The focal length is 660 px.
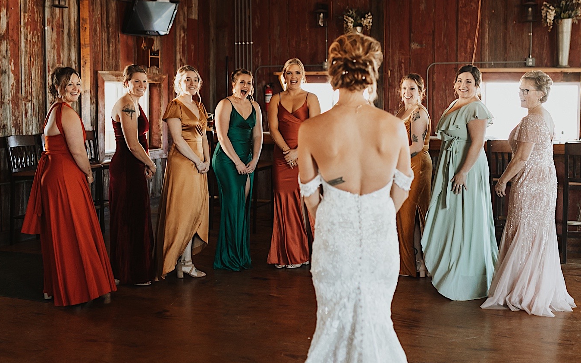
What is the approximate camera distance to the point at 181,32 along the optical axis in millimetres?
8976

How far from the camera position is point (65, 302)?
4.46 metres

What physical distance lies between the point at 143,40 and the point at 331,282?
6.12 metres

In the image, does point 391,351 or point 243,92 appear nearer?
point 391,351

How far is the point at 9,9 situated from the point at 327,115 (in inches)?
192

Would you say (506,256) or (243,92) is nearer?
(506,256)

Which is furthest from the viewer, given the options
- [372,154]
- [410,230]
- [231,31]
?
[231,31]

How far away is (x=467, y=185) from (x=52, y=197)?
2.83 m

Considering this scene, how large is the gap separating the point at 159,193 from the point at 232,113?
3.65 meters

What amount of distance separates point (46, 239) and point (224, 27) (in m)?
5.94

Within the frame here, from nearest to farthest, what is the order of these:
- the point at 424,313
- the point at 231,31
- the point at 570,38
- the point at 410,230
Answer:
the point at 424,313, the point at 410,230, the point at 570,38, the point at 231,31

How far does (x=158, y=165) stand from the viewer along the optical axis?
28.5ft

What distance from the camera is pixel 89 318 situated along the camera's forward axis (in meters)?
4.25

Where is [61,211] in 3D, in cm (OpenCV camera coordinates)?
(-151, 20, 440)

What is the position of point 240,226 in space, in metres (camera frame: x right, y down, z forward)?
(-0.41, 0.38, 5.50)

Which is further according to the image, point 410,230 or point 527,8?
point 527,8

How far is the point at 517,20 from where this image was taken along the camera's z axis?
844 centimetres

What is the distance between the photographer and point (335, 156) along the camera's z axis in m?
2.65

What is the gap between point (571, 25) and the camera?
8.09 m

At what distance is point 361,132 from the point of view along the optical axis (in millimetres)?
2609

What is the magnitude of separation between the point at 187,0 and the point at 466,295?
6.15m

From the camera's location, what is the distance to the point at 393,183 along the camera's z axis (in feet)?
9.33

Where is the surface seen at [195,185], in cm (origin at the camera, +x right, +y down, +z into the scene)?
(-73, 3, 509)
